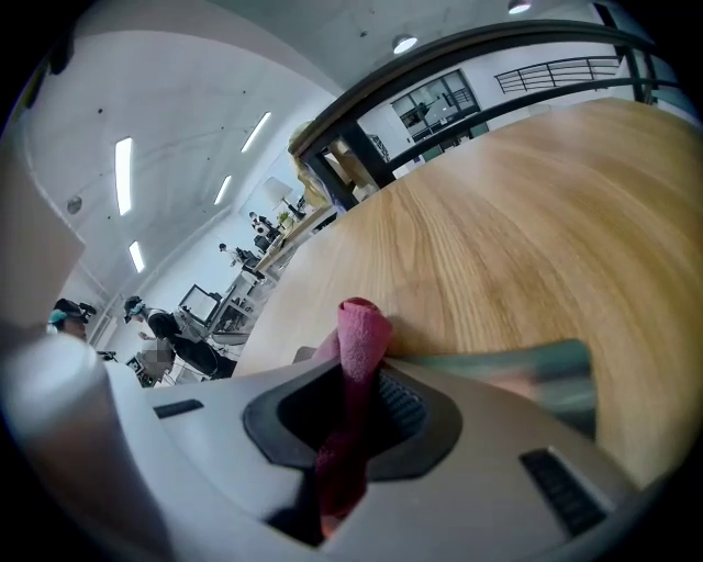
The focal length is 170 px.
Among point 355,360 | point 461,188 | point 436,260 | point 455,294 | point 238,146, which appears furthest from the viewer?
point 238,146

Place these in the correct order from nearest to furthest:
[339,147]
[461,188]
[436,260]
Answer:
[436,260] → [461,188] → [339,147]

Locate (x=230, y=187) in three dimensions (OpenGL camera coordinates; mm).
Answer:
(-3930, 2753, -4048)

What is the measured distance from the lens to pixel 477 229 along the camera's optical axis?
129mm

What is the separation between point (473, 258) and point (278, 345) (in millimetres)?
261

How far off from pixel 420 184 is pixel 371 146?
25.8 centimetres

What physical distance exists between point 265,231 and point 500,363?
16.849 ft

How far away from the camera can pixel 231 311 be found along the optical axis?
10.858ft

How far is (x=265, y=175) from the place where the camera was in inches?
163.30

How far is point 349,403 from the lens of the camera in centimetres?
8.8

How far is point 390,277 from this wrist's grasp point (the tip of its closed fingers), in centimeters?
8.9

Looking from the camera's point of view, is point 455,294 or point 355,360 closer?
point 355,360

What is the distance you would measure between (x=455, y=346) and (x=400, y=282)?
7.7cm

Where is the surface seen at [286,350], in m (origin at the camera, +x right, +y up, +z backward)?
(-0.093, -0.101, -0.199)

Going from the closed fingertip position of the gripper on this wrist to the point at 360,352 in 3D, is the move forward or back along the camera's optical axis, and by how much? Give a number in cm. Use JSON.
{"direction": "back", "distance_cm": 2.2}

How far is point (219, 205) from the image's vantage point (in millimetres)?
4256

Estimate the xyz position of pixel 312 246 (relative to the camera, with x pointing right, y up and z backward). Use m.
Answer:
(-0.120, 0.080, -0.442)

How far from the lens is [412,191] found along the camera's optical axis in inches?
10.60

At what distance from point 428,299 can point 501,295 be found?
0.169 ft

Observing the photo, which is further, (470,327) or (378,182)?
(378,182)

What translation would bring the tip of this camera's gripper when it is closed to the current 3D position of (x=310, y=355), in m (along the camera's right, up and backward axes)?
(-0.042, -0.032, -0.055)

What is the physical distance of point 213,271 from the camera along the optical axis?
3.919 m

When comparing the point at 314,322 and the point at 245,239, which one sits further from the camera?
the point at 245,239

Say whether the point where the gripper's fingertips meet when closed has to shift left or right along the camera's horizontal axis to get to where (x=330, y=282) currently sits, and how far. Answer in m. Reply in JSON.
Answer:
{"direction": "left", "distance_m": 0.032}

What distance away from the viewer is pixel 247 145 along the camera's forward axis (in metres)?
2.965

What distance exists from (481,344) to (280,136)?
215.12 inches

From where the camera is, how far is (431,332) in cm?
10.4
